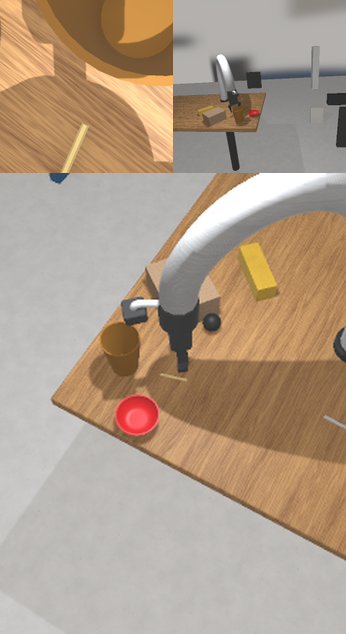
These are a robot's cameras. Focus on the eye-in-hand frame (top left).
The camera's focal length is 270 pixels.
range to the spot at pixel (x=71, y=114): 7 inches
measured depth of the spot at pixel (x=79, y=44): 3 inches
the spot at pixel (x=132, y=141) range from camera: 7 inches
